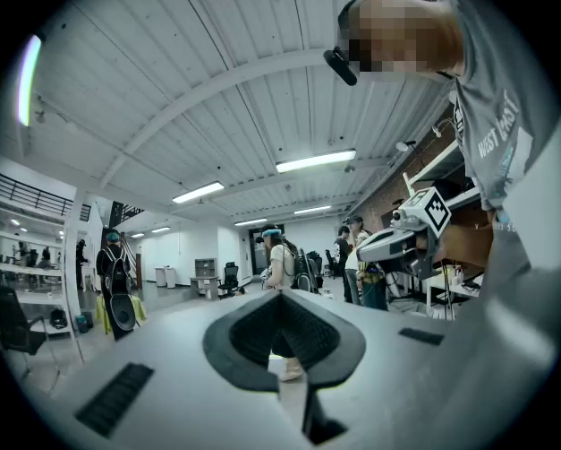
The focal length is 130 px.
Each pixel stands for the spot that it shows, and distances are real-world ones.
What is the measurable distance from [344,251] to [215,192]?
122.96 inches

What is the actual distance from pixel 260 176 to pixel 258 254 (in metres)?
3.21

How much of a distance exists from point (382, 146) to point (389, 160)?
1.854 feet

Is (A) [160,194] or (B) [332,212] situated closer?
(A) [160,194]

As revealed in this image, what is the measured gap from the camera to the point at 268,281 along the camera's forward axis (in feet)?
3.39

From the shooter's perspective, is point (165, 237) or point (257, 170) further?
point (165, 237)

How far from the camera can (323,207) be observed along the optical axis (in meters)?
4.41

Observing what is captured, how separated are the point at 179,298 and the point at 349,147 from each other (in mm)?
5670

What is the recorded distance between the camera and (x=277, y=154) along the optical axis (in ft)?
7.21

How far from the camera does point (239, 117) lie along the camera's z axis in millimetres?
1386

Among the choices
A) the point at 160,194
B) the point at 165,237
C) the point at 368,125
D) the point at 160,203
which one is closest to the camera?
the point at 368,125

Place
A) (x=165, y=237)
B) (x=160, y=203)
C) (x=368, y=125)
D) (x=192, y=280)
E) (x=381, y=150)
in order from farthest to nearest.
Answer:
1. (x=165, y=237)
2. (x=192, y=280)
3. (x=160, y=203)
4. (x=381, y=150)
5. (x=368, y=125)

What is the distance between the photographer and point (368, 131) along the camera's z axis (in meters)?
1.75

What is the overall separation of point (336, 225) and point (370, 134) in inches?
138.18

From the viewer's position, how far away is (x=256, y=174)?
270.1 cm

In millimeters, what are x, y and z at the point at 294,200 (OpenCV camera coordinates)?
(484, -836, 4536)

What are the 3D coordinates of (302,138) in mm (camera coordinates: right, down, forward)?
(345, -1343, 1891)

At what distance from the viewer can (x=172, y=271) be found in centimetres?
412.3

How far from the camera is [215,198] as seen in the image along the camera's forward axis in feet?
9.77

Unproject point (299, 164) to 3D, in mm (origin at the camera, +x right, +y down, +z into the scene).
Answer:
(278, -898, 1907)

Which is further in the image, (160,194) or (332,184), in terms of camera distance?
(332,184)

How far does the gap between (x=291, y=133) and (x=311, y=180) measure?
1666 millimetres

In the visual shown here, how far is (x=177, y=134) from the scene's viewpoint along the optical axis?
4.460ft
